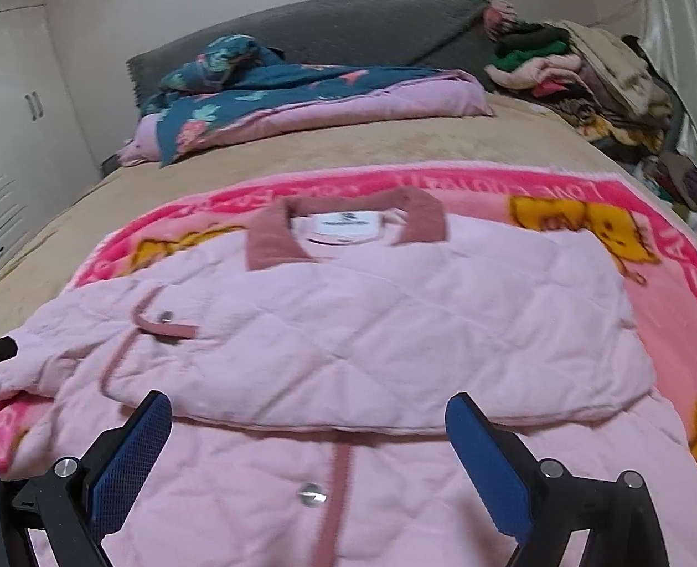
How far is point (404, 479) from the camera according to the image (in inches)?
6.48

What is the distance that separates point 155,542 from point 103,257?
1.640ft

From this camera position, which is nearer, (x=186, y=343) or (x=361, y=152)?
(x=186, y=343)

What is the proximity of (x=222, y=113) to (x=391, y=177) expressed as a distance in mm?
810

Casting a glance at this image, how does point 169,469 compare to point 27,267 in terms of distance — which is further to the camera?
point 27,267

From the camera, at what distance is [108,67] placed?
1.579 meters

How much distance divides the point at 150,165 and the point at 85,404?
126.3 cm

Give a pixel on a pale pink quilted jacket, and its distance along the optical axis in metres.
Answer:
(367, 315), 0.227 metres

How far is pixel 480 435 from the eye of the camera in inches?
3.48

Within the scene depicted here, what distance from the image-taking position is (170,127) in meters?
1.083

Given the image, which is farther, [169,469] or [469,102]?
[469,102]

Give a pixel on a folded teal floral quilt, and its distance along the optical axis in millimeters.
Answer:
(288, 88), 1114 millimeters

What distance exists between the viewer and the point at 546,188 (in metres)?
0.478

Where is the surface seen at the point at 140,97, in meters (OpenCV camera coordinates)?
(-1.241, -1.185, 1.583)

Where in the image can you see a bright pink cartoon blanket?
(687, 293)

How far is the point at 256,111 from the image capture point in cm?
101.1

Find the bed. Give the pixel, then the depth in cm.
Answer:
[52, 225], 87.6 cm

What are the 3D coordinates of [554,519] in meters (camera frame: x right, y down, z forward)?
(0.047, 0.049, 0.050)

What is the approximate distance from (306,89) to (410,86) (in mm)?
369

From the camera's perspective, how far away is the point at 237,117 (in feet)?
3.320

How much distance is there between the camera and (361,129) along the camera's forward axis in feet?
3.072
